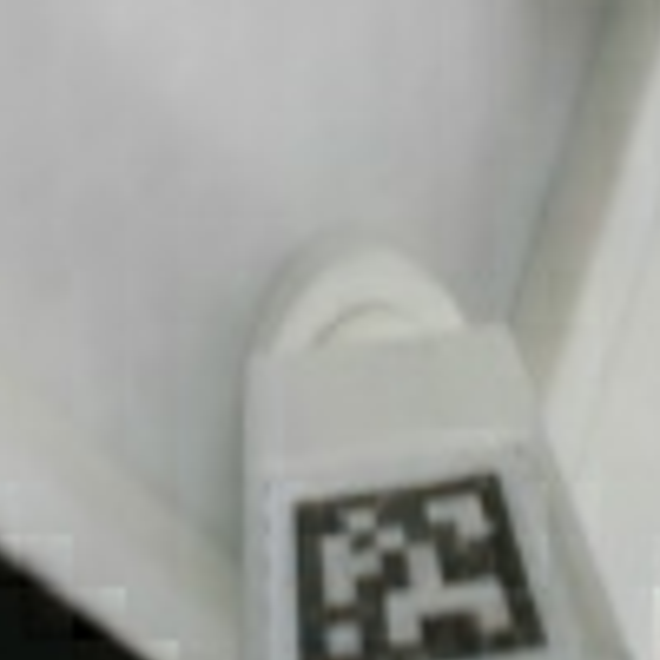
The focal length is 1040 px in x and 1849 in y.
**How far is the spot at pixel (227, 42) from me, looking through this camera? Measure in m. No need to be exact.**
about 0.16 m

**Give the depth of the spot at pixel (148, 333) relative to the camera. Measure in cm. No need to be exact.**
about 16 cm

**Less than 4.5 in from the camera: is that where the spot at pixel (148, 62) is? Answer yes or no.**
no

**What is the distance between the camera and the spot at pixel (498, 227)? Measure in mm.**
about 165 mm

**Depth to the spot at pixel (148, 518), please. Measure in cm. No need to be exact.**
about 15 cm

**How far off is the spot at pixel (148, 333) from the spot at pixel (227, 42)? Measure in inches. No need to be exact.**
about 1 in

